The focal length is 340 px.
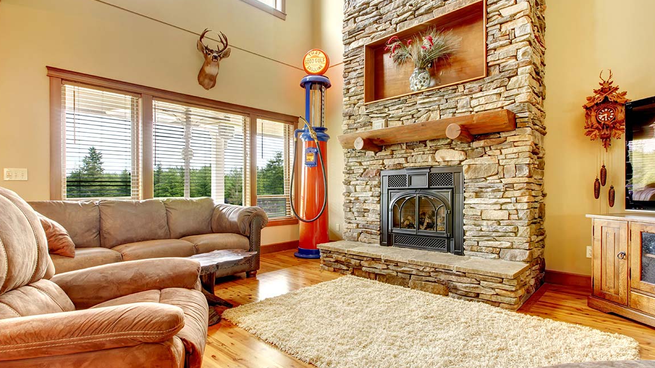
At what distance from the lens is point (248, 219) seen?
3.90 m

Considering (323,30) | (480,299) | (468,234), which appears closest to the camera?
(480,299)

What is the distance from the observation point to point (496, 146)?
3.27 metres

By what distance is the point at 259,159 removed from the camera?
17.2 ft

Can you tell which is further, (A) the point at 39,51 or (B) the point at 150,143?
(B) the point at 150,143

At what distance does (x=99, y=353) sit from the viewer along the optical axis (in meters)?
0.99

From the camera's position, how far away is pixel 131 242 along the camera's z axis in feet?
11.5

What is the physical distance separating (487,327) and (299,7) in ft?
17.8

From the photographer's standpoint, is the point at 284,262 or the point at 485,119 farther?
the point at 284,262

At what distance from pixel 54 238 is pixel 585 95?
485 centimetres

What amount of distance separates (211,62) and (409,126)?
2.69 meters

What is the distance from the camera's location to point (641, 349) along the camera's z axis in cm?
201

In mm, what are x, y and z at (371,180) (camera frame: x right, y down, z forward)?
(574, -48, 4320)

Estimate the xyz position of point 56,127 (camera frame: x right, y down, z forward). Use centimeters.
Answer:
(-274, -57, 352)

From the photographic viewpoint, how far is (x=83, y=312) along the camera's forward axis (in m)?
1.05

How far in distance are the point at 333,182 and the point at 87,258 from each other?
342 centimetres

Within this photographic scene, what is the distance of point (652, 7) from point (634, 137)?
130cm

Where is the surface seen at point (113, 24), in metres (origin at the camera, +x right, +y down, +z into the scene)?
(-2.37, -1.77, 3.86)

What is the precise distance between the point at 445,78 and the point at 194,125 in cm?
326

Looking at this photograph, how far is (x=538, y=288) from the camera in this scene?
3256mm

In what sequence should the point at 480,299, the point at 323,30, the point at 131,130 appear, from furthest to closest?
the point at 323,30 → the point at 131,130 → the point at 480,299

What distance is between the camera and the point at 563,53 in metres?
3.40

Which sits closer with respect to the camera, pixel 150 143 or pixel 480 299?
pixel 480 299
